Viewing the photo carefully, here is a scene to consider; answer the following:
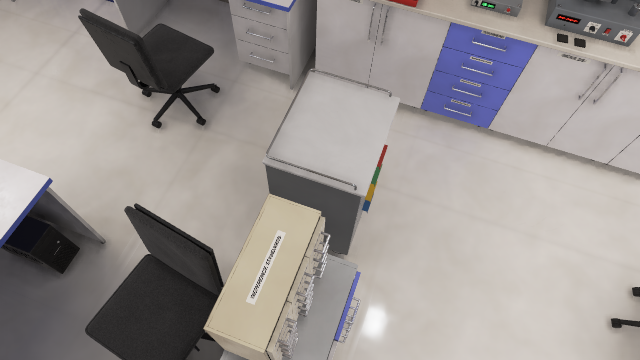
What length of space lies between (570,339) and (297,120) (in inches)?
76.55

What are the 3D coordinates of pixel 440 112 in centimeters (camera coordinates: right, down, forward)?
(84.4, -47.3, 305.1)

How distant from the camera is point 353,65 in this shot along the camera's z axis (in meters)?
2.972

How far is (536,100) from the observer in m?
2.674

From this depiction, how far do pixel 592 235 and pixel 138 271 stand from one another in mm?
2669

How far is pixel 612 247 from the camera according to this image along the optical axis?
270.7cm

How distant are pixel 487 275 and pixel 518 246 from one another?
0.295 metres

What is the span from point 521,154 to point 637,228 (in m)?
0.830

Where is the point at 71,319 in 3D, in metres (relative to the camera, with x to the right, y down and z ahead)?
(-1.370, 0.769, 2.400)

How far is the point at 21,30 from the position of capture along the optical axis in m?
3.493

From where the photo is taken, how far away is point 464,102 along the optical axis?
9.498ft

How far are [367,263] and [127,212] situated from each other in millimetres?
1408

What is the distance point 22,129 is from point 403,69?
8.659 feet

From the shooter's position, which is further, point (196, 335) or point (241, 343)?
point (196, 335)

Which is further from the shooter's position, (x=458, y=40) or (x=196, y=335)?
(x=458, y=40)

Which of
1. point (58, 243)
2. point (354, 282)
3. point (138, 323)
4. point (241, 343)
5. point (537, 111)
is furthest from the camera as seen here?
point (537, 111)

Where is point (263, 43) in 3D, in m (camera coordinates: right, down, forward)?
(-0.394, -0.951, 3.034)

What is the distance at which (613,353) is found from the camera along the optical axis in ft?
7.855

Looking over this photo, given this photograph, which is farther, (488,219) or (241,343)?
(488,219)

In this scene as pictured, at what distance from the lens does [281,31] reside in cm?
288.0

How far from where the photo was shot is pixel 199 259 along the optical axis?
5.568ft

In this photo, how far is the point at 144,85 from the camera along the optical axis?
2728 mm

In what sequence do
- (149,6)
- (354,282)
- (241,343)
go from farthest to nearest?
1. (149,6)
2. (354,282)
3. (241,343)
